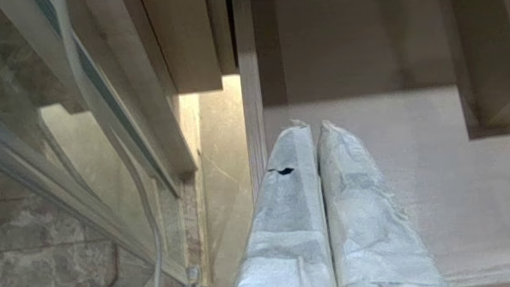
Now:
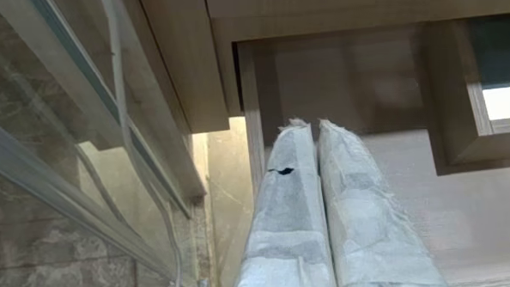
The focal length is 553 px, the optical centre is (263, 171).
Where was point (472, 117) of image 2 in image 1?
out of view
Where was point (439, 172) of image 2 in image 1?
[471, 136]
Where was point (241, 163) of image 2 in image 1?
[237, 136]
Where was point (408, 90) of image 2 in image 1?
[434, 37]
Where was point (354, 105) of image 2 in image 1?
[370, 57]
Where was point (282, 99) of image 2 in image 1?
[284, 51]
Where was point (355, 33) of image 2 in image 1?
out of view
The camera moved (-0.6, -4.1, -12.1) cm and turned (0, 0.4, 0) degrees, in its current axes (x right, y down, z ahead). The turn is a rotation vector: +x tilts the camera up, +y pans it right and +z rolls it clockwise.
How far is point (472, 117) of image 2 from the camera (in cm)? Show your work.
Match in image 1: out of view, so can't triangulate
Depth by eye ≈ 65.2 cm
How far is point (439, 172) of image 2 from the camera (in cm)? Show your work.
Match in image 1: (471, 136)
Lens distortion: small
With the camera's turn undone = (471, 136) rotated by (0, -0.4, 0) degrees = (467, 136)
Parallax in y = 136 - 172 = -36 px
Pixels from centre = 136 - 171 = -35 px
Depth = (focal length * move down - pixels from centre * move ahead) / parallax = (553 * (-4.1) - (-35) * (-12.1)) / (-36) = (-2267.3 - 423.5) / (-36) = -2690.8 / (-36) = 74.7 cm
